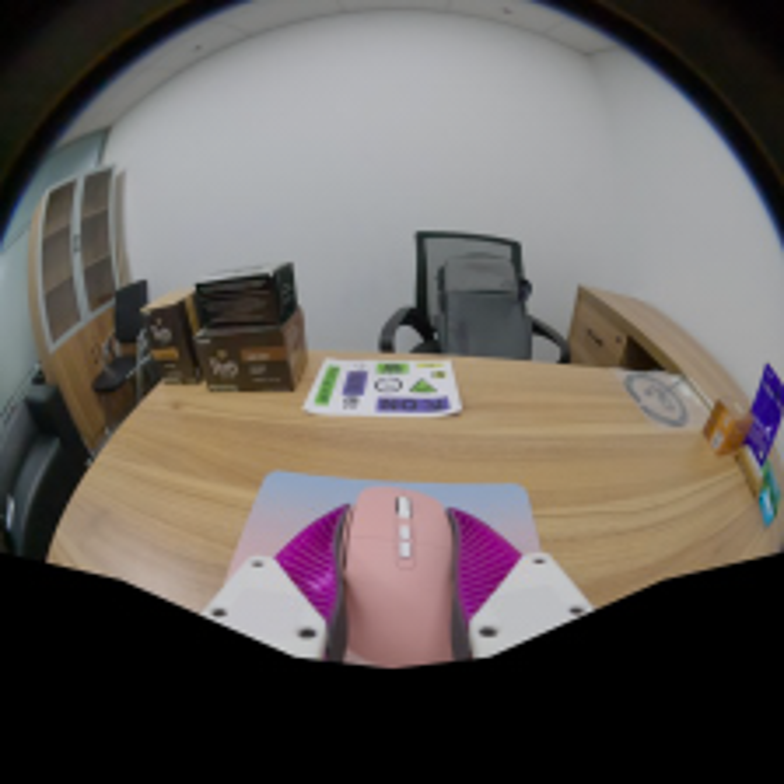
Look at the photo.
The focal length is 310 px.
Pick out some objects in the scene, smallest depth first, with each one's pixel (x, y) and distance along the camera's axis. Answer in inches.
black box: [250, 295], 14.0 in
brown cardboard box: [173, 320], 14.8 in
brown cardboard box: [250, 358], 15.5 in
white sticker sheet: [341, 386], 17.0 in
wooden cabinet: [600, 334], 37.0 in
black office chair: [474, 292], 38.3 in

